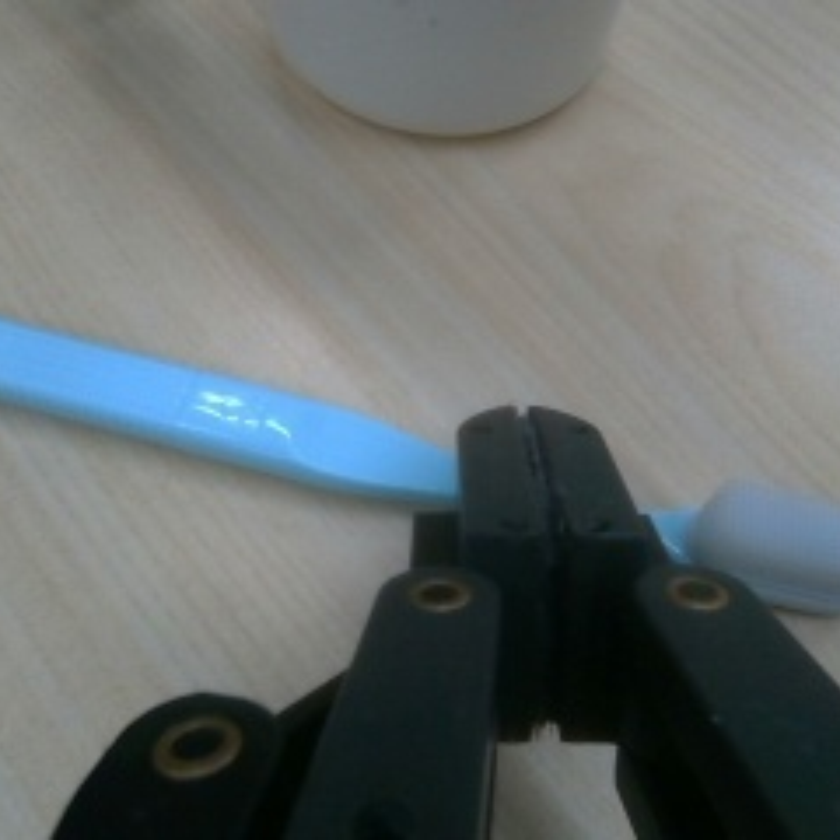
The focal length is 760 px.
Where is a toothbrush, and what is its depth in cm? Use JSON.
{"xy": [803, 547], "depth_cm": 9.0}
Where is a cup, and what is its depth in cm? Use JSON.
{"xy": [453, 68], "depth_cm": 12.9}
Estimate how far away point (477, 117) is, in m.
0.14
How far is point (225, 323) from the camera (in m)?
0.12
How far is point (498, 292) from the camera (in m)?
0.13
